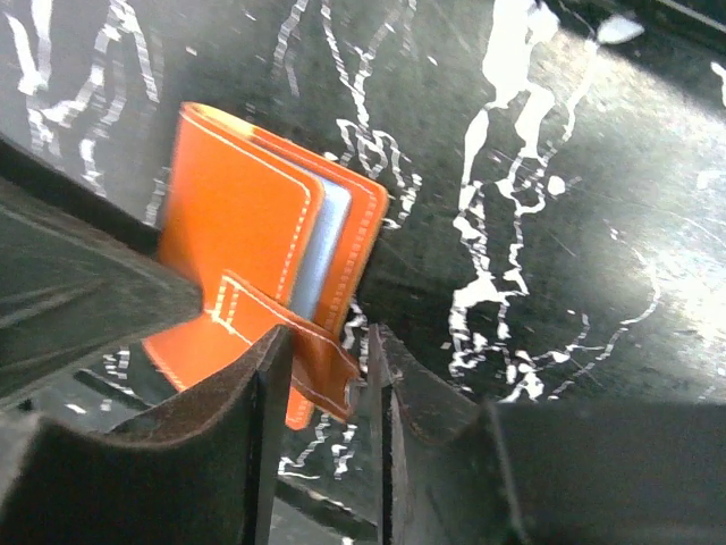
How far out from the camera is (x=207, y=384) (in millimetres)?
95

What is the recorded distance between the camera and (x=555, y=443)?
0.03 m

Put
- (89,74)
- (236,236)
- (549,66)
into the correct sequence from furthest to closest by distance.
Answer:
1. (89,74)
2. (236,236)
3. (549,66)

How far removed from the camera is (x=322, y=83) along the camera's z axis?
0.530 feet

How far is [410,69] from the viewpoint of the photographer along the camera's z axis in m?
0.15

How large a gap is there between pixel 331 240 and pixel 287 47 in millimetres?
68

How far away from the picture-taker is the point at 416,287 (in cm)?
16.5

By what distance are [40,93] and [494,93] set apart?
7.93 inches

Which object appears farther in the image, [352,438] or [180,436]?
[352,438]

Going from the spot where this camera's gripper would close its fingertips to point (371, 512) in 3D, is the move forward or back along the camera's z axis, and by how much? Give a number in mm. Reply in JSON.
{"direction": "forward", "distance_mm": 49}

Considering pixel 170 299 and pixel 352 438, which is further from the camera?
pixel 352 438

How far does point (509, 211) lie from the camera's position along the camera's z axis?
0.482 ft

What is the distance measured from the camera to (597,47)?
12.8 centimetres

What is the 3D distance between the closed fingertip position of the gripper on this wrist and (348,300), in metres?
0.02

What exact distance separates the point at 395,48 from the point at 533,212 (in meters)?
0.07

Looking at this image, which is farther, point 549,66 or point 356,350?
point 356,350

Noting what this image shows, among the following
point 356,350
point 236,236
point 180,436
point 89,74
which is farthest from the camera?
point 89,74

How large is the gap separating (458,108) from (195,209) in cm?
9.3

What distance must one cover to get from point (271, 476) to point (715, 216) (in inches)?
5.02

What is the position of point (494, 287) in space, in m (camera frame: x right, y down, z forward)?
(0.041, 0.005, 0.154)

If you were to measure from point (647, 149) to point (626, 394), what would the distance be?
70 mm

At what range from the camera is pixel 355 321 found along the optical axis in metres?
0.18

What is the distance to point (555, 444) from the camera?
0.03 m

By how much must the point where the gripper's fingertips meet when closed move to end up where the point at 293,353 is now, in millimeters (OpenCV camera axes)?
(-11, 6, 5)

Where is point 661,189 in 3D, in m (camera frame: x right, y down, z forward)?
(0.078, -0.022, 0.130)

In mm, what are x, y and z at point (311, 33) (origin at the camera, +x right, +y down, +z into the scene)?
(-17, -77, 159)

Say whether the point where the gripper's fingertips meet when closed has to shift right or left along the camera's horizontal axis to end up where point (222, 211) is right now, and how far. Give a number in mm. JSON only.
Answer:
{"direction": "left", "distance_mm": 35}
